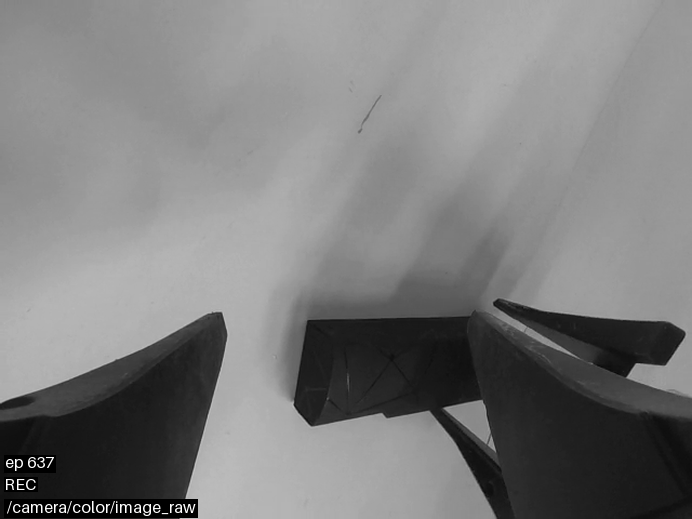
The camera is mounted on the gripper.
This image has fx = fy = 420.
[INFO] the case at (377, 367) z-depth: 9.3 inches
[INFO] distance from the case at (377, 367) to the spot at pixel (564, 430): 6.2 inches
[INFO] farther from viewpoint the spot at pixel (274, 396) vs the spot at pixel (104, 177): The spot at pixel (274, 396)
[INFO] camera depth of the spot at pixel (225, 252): 8.0 inches
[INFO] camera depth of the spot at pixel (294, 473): 10.2 inches
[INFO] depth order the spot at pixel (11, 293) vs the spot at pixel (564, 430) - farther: The spot at pixel (11, 293)
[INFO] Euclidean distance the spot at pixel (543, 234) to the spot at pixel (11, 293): 13.7 inches
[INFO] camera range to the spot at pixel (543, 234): 13.7 inches
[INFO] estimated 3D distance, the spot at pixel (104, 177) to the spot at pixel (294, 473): 7.8 inches
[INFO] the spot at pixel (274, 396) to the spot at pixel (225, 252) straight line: 3.5 inches
